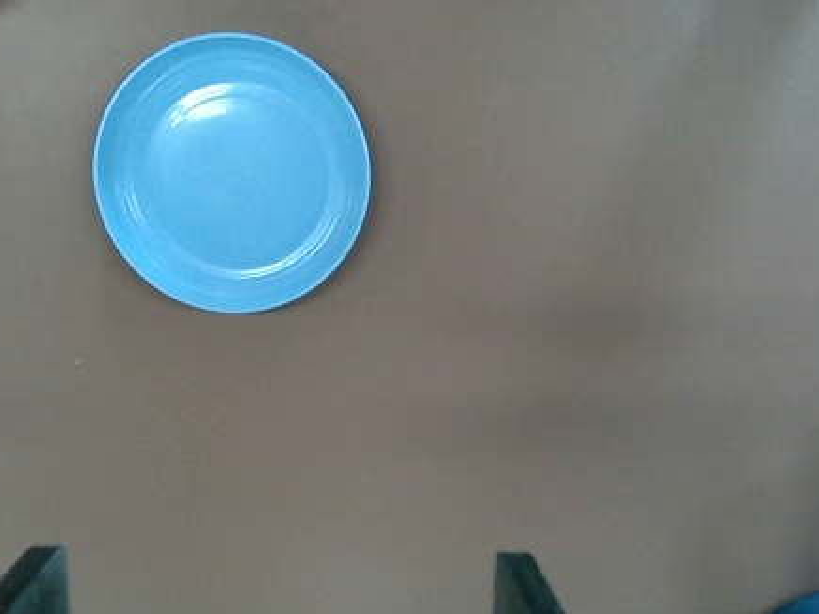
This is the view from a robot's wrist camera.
**Question:** Estimate the straight-line distance from the gripper tips to the blue plate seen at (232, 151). (in cm) No need to be exact.
**Answer:** approximately 42cm

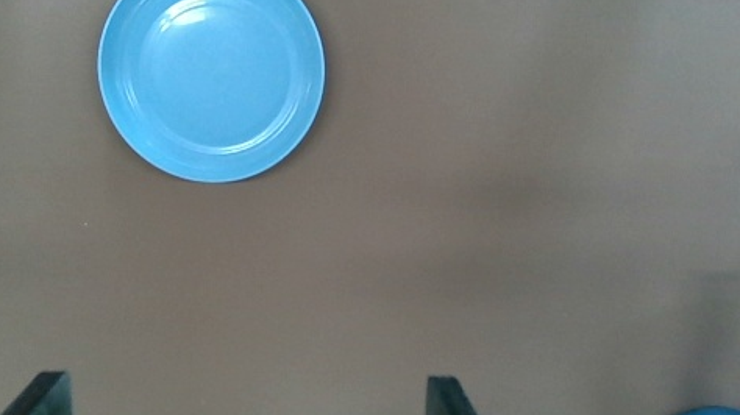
**Question:** Estimate the straight-line distance from the gripper tips to the blue plate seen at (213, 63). (in cm) No need to be exact.
**Answer:** approximately 42cm

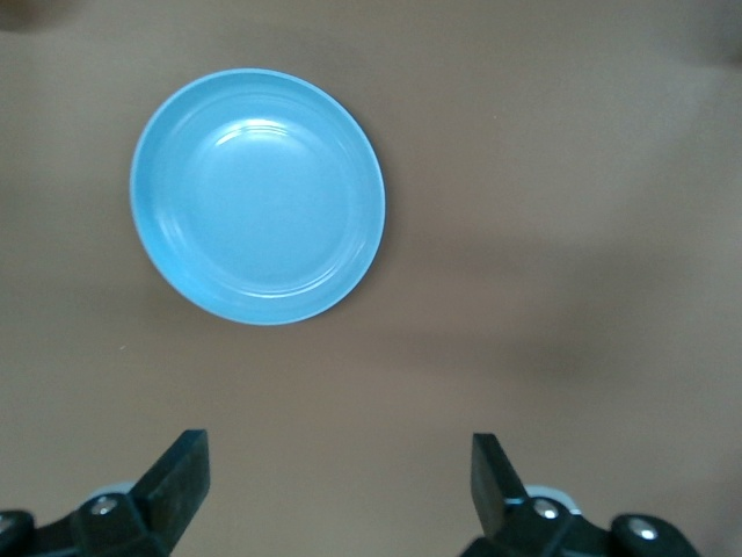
**Question:** Estimate the straight-line distance from the gripper tips to the blue plate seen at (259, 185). (in cm) No need to be exact.
**Answer:** approximately 26cm

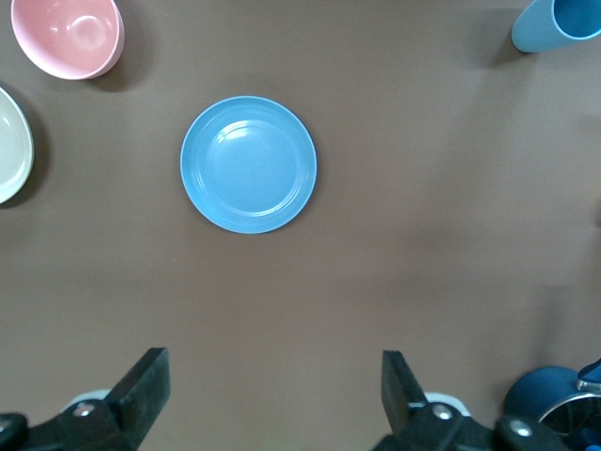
**Question:** Estimate the straight-line distance from the gripper tips to the blue plate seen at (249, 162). (in cm) No need to be exact.
**Answer:** approximately 42cm

